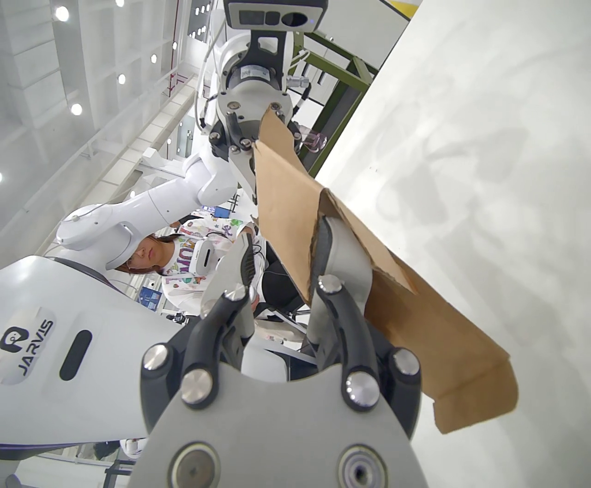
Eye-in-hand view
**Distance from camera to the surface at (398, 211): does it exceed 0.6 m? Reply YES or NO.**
NO

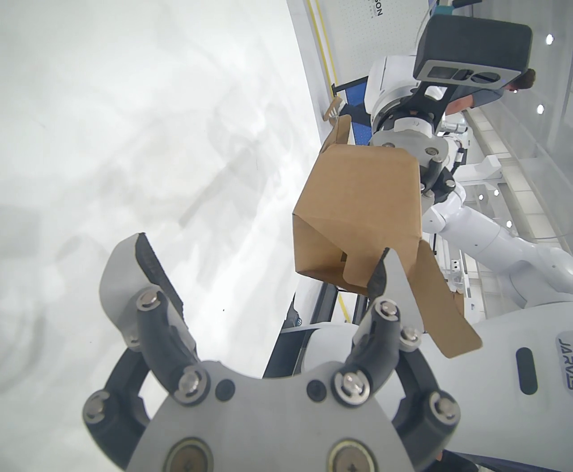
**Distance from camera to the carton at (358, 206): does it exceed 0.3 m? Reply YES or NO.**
NO

